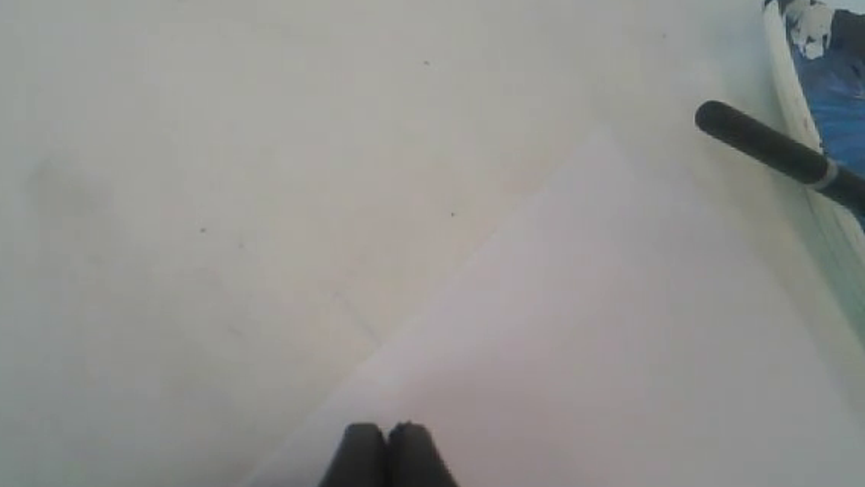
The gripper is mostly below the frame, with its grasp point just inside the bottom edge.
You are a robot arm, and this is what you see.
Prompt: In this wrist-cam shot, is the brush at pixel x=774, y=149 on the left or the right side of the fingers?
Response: right

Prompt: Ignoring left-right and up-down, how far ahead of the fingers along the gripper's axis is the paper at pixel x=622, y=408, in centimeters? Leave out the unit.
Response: 4.2

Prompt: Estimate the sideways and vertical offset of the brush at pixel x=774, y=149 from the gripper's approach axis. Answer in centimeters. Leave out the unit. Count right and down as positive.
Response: [11.6, -2.9]

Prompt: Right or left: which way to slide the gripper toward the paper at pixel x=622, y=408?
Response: right

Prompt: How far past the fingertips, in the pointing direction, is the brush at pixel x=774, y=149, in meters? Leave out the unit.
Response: 0.123

